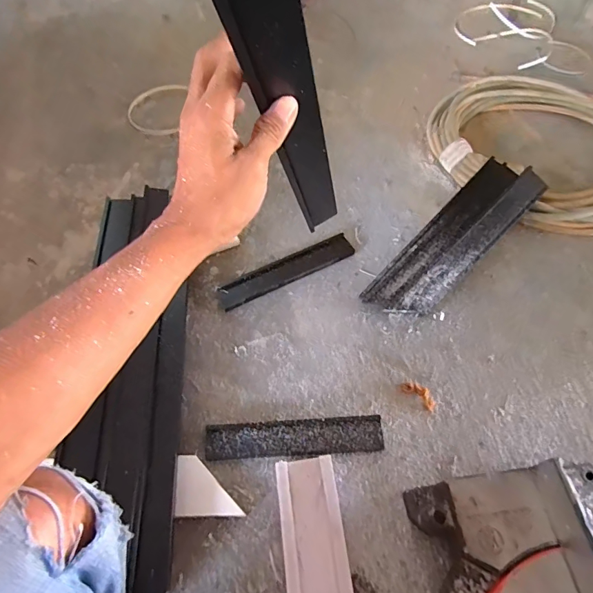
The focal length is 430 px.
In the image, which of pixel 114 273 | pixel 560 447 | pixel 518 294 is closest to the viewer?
pixel 114 273

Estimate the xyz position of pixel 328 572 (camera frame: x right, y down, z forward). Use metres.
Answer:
(0.037, 0.315, 0.490)

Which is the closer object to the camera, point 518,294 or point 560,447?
point 560,447

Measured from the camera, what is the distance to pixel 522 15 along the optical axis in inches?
46.92

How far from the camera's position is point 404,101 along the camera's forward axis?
1.045 m

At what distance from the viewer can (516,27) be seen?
45.24 inches

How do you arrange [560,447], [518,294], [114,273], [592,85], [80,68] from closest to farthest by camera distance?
[114,273] < [560,447] < [518,294] < [592,85] < [80,68]

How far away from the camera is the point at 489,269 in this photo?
0.773 meters

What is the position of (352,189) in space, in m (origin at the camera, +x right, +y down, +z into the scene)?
(0.115, -0.223, 0.893)

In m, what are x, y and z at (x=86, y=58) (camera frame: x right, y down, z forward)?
(-0.578, -0.656, 1.182)

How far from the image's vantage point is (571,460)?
1.906 ft

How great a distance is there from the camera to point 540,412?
0.622 metres

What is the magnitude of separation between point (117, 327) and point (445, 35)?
49.80 inches

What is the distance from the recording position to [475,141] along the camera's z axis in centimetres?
95.3

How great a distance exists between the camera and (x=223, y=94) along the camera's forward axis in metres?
0.291

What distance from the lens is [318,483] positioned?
1.775ft

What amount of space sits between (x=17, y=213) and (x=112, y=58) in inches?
22.63

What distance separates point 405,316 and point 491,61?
81.3 centimetres

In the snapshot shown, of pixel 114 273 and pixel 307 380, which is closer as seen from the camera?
pixel 114 273

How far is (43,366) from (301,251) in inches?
22.37

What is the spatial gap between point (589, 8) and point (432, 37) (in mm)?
411

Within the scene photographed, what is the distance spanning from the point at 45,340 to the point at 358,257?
1.955ft

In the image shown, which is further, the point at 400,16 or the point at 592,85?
the point at 400,16
